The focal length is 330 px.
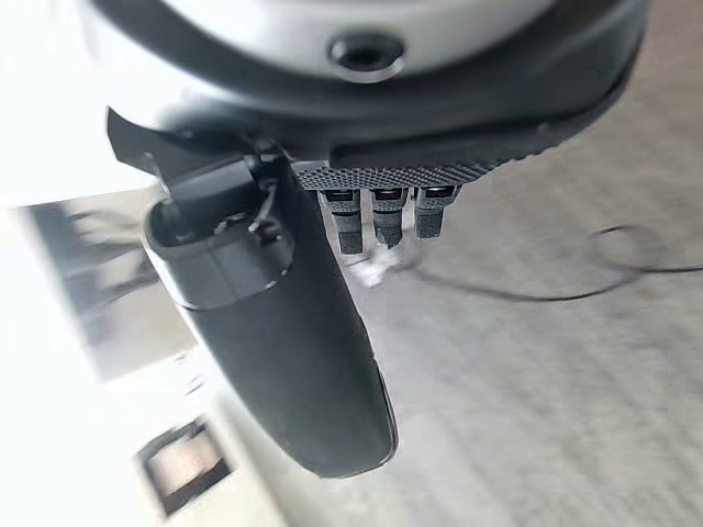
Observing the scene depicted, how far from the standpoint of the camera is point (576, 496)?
77.6 cm

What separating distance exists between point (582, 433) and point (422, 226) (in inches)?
31.32

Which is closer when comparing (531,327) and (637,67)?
(637,67)

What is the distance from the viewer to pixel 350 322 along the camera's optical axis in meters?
0.073

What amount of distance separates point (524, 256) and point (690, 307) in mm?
265

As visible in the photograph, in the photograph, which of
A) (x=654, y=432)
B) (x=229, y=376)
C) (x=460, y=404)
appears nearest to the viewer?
(x=229, y=376)

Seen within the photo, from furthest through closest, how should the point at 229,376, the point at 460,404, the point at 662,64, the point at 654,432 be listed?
the point at 460,404 > the point at 654,432 > the point at 662,64 > the point at 229,376

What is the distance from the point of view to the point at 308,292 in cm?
6.4

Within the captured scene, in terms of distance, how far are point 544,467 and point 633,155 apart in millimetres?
727

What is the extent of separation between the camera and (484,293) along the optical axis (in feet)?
2.584

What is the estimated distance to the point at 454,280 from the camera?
0.840 m

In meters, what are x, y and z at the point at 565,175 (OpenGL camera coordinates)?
(0.392, 0.181, -0.601)

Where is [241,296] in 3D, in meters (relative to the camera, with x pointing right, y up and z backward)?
(-0.020, -0.004, -0.060)

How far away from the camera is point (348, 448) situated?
8.1 centimetres

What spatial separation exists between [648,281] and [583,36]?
0.709 meters

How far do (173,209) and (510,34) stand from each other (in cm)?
5.7

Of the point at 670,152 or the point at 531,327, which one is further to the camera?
the point at 531,327

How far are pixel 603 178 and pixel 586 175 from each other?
0.088ft

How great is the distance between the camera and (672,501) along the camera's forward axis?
24.51 inches

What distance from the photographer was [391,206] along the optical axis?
0.162 m

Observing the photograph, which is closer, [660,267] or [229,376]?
[229,376]

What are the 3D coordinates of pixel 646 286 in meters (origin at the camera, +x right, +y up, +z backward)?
(0.507, -0.019, -0.562)

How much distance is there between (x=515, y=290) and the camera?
2.400 ft
